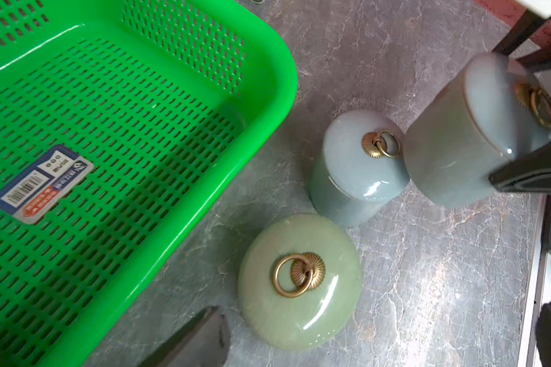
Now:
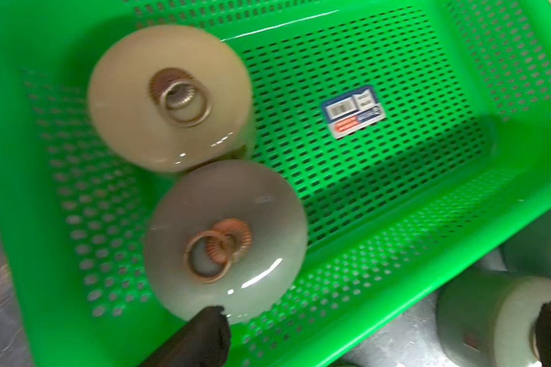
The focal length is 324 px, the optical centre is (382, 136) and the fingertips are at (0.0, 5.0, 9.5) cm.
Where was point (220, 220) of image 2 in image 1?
out of view
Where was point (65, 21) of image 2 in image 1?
out of view
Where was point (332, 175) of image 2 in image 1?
[44, 264]
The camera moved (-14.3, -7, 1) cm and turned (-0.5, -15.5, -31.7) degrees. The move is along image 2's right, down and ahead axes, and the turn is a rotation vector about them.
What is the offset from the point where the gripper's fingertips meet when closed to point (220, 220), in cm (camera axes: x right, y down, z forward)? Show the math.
In image 1: out of view, so can't triangulate
Depth by eye ≈ 16.8 cm
Right of the camera ≈ -8.4 cm
Down from the camera ≈ 4.1 cm
Offset = (right, down, depth) - fingertips = (-8.4, 4.1, 16.8) - (0.0, 5.0, 9.5) = (-8.4, -0.9, 7.3) cm
Between the fingers? no
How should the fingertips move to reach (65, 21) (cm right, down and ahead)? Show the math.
In image 1: out of view, so can't triangulate
Depth by eye ≈ 19.7 cm
Right of the camera ≈ -19.4 cm
Down from the camera ≈ -6.6 cm
Offset = (right, down, depth) - fingertips = (-19.4, -6.6, 19.7) - (0.0, 5.0, 9.5) = (-19.4, -11.6, 10.2) cm
Between the fingers? no
